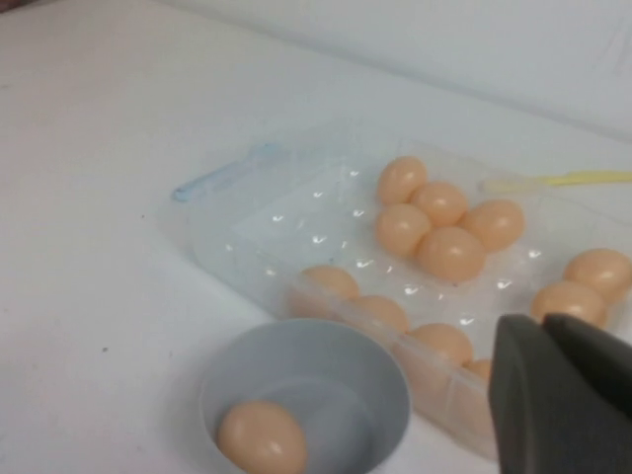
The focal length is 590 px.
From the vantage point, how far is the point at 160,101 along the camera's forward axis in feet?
2.480

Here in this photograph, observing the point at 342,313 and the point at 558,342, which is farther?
the point at 342,313

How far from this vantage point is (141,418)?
38.2 cm

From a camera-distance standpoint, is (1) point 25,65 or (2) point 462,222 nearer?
(2) point 462,222

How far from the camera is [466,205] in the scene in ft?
1.634

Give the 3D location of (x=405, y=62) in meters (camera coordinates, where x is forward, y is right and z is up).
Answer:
(0.773, 0.125, 0.234)

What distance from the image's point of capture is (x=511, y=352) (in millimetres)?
105

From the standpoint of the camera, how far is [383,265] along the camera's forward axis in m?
0.489

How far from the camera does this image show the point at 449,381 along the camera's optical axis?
0.349 m

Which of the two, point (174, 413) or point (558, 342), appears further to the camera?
point (174, 413)

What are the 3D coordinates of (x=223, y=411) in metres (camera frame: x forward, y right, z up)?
(0.359, -0.051, -0.101)

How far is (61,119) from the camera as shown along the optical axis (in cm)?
71.5

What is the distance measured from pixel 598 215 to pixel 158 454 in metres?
0.379

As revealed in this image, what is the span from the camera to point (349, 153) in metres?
0.623

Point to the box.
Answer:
[257, 237]

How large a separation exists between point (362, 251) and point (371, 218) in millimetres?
47

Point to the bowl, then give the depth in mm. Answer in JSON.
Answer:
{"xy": [296, 336], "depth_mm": 394}

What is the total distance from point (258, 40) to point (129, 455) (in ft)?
2.328

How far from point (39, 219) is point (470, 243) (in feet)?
1.263
